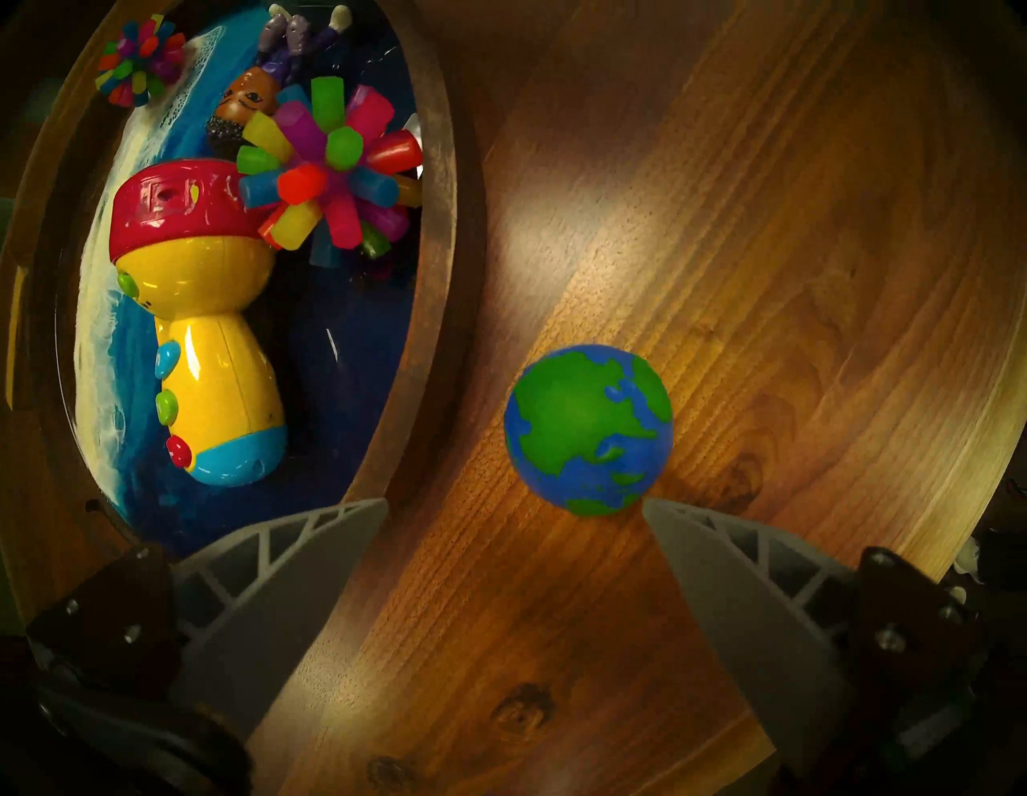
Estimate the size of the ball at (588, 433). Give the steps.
True size ≈ 5.9 cm
Edge pixels: (588, 344), (588, 515)
Apparent size = 515 − 344 = 171 px
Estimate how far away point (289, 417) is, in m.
0.203
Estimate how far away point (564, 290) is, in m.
0.179
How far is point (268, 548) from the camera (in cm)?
7.4
